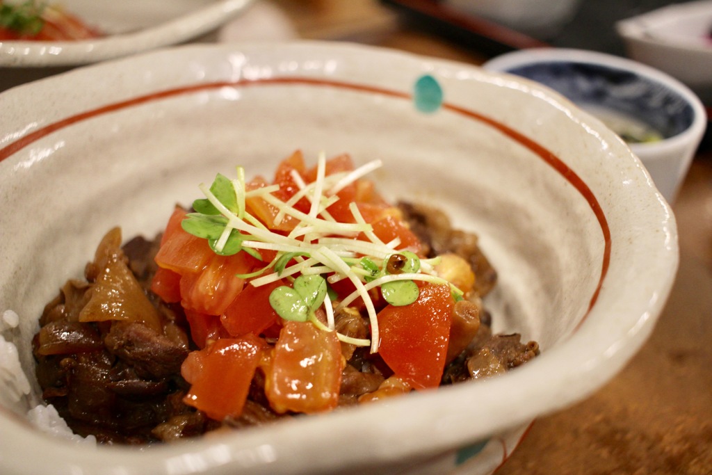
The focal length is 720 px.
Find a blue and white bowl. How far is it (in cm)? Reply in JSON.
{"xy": [623, 104], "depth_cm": 27.1}
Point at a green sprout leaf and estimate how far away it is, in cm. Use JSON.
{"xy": [299, 298], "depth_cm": 15.1}
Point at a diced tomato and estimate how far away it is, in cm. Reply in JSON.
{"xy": [418, 336], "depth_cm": 15.1}
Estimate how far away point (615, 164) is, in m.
0.162
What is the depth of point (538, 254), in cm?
18.4
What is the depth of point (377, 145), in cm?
21.4
